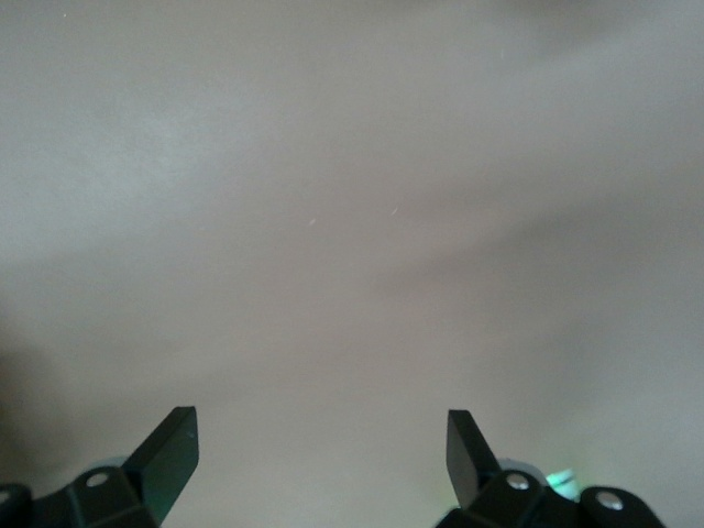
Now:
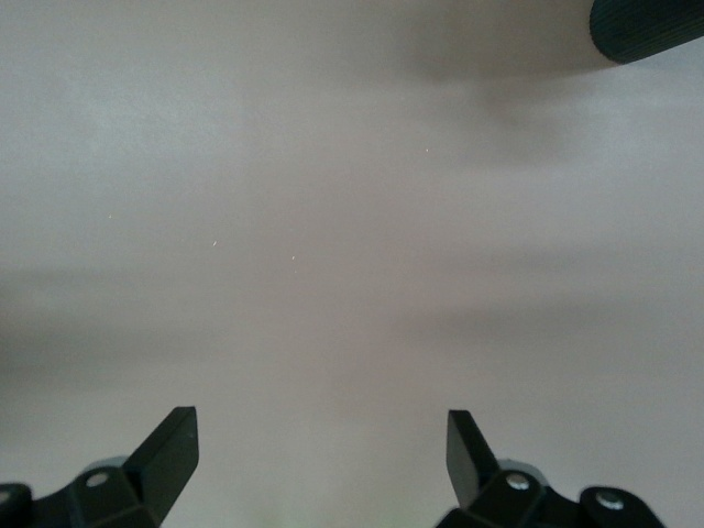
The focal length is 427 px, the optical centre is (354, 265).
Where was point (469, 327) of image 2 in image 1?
[590, 230]
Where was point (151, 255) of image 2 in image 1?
[252, 255]
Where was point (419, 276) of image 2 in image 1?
[527, 193]
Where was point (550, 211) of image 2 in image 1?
[649, 80]
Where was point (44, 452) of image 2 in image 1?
[205, 477]
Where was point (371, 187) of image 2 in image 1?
[454, 115]
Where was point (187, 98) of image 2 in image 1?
[244, 81]
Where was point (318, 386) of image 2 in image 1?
[452, 336]
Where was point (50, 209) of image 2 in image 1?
[141, 239]
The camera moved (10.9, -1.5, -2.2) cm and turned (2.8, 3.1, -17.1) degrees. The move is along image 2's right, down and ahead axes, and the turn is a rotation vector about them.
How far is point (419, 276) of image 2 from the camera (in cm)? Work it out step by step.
In image 1: (527, 193)
Lens distortion: small
With the camera's turn undone = (527, 193) rotated by (-2.8, -3.1, 17.1) degrees = (510, 264)
Parallax in x = 510 - 419 = 91 px
Pixels from centre = 510 - 354 = 156 px
Depth = (focal length · move right - pixels from centre · move ahead) / parallax = (427 · 10.9 - 156 · (-2.2)) / 91 = (4654.3 - (-343.2)) / 91 = 4997.5 / 91 = 54.9 cm
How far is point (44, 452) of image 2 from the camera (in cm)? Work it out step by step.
In image 1: (205, 477)
Lens distortion: small
With the camera's turn undone = (205, 477) rotated by (-2.8, -3.1, 17.1) degrees = (113, 449)
Parallax in x = 113 - 44 = 69 px
Pixels from centre = 113 - 354 = -241 px
Depth = (focal length · move right - pixels from centre · move ahead) / parallax = (427 · 10.9 - (-241) · (-2.2)) / 69 = (4654.3 - 530.2) / 69 = 4124.1 / 69 = 59.8 cm
